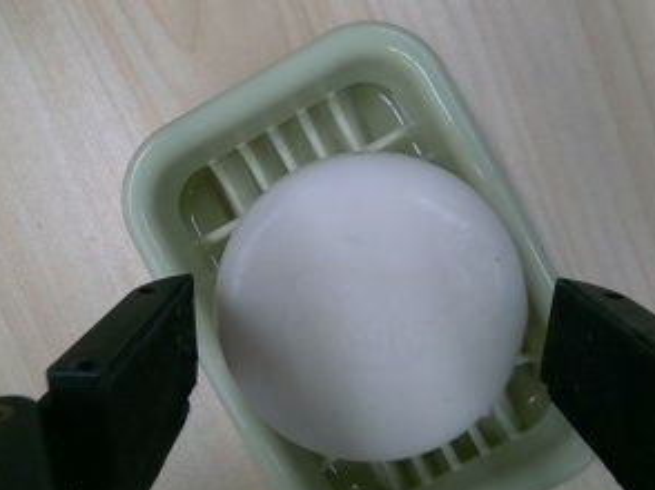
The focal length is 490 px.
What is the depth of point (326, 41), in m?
0.112
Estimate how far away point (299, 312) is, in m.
0.095
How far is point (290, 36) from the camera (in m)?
0.144
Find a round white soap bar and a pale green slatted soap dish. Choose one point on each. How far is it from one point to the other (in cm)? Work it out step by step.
Round white soap bar: at (373, 306), depth ≈ 9.4 cm
Pale green slatted soap dish: at (174, 168), depth ≈ 11.7 cm
Gap across the image ≈ 5.5 cm
Depth gap = 11.7 - 9.4 = 2.3 cm
Total distance = √(gap across the image² + depth gap²) = √(5.5² + 2.3²) = 6.0 cm
